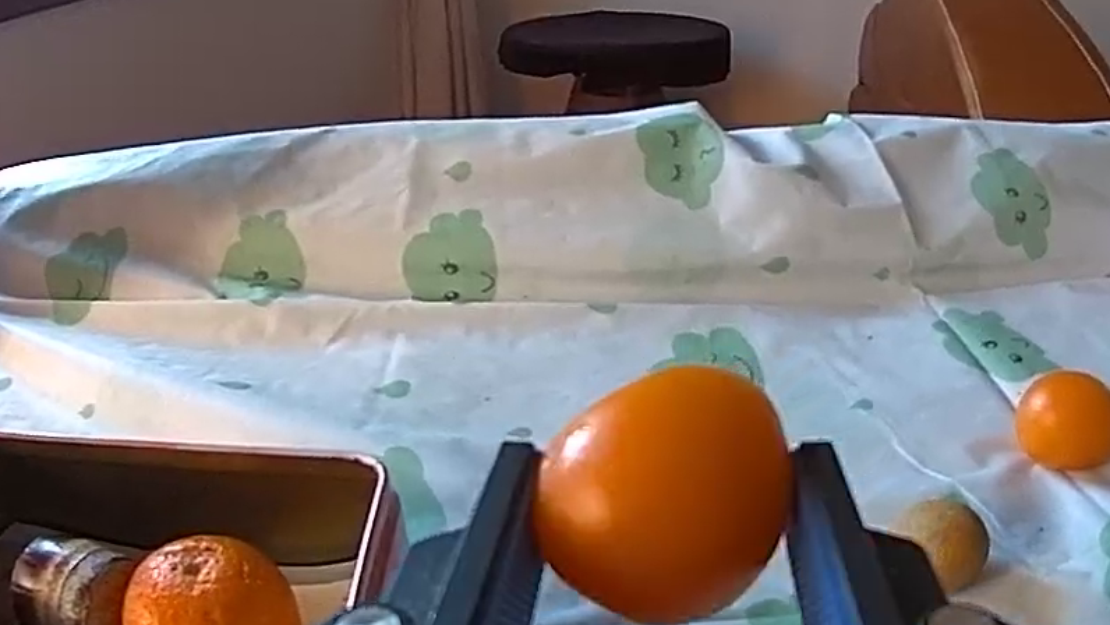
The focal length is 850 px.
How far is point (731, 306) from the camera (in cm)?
38.3
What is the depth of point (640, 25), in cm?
217.7
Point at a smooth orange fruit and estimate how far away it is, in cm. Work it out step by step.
Position in the image: (661, 495)
Edges: (587, 410), (755, 578)
Apparent size = √((755 - 587)² + (578 - 410)²) = 238 px
Physical size ≈ 3.1 cm
Distance from the camera = focal length · physical size / apparent size = 850 · 3.1 / 238 = 11.1 cm
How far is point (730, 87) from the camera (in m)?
2.53
